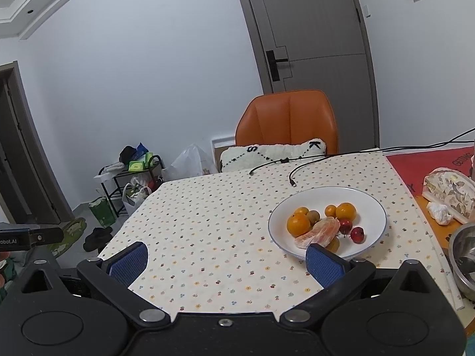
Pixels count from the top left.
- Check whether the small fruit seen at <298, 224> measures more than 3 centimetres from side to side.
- yep
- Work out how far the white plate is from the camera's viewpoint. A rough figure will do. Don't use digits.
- thirty-seven centimetres
